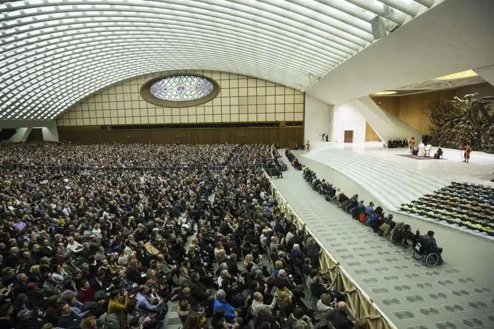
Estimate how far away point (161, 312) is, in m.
4.473
